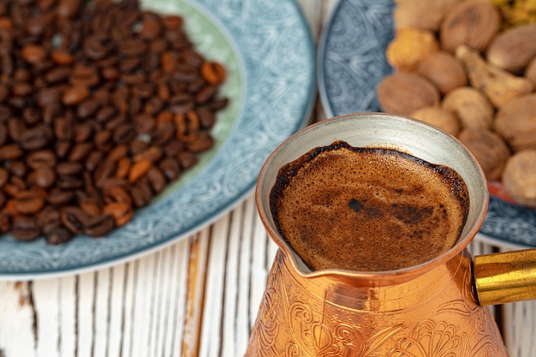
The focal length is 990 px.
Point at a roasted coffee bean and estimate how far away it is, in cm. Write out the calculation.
Pixel: (36, 137)
Edges: (20, 145), (51, 130)
Size in the image = sqrt((51 - 20)^2 + (145 - 130)^2) = 34 px
True size ≈ 1.2 cm
Depth = focal length * true size / size in the image = 990 * 1.2 / 34 = 34.9 cm
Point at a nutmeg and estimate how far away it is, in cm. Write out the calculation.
Pixel: (406, 93)
Edges: (378, 93), (438, 92)
Size in the image = sqrt((438 - 378)^2 + (93 - 92)^2) = 60 px
True size ≈ 2.1 cm
Depth = focal length * true size / size in the image = 990 * 2.1 / 60 = 34.6 cm
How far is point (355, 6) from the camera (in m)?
0.381
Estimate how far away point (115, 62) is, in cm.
38.0
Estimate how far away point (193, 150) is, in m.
0.352
